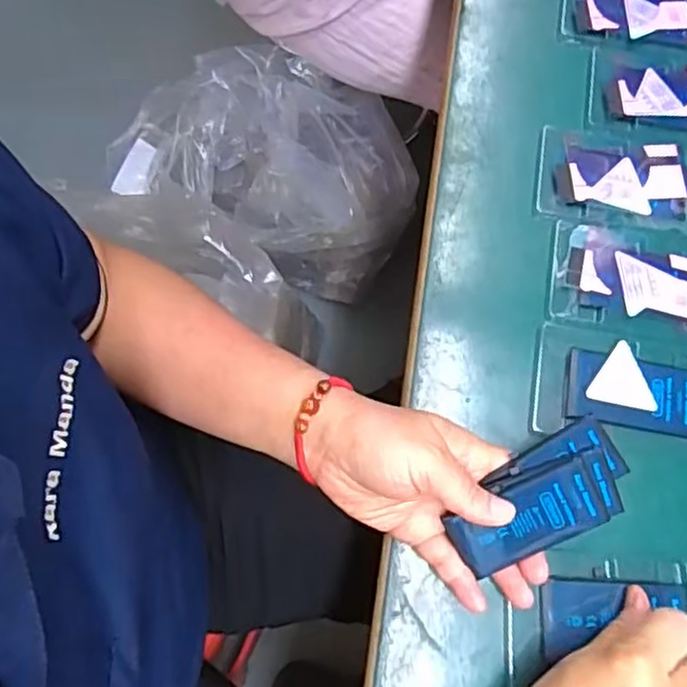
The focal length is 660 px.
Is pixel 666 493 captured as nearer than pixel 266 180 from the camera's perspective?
Yes

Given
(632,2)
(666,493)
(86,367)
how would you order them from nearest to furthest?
1. (86,367)
2. (666,493)
3. (632,2)

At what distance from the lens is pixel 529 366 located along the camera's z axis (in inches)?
17.26

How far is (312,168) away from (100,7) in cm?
121.0

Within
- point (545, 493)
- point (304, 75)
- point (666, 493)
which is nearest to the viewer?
point (545, 493)

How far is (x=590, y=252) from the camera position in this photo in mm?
446

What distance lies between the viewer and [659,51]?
0.482 m

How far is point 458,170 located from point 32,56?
1.635 m

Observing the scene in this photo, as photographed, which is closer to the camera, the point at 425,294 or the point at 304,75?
the point at 425,294

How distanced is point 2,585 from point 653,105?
49.2 centimetres

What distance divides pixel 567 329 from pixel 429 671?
221 mm

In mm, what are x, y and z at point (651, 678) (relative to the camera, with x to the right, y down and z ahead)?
(150, 160, 338)

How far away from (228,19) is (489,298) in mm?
1337

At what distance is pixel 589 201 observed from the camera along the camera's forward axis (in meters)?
0.457

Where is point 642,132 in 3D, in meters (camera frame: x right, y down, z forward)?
(0.225, -0.159, 0.468)

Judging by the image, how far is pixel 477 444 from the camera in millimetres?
386

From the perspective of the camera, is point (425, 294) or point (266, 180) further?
point (266, 180)

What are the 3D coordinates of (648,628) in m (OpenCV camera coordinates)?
(0.159, 0.145, 0.358)

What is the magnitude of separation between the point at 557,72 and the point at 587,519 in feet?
1.074

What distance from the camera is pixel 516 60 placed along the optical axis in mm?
492

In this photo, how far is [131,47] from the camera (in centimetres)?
164.8

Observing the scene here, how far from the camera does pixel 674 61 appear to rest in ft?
1.567

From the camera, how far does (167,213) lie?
0.654 metres
